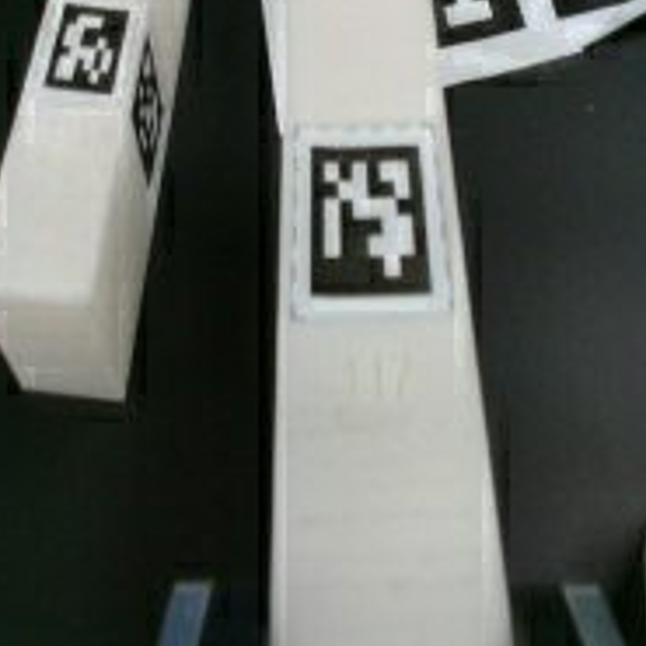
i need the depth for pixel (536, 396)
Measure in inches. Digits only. 7
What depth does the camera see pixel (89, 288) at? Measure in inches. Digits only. 6
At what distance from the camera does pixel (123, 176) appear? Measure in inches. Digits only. 6
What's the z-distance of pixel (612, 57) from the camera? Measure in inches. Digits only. 8
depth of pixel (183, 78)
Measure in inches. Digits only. 8
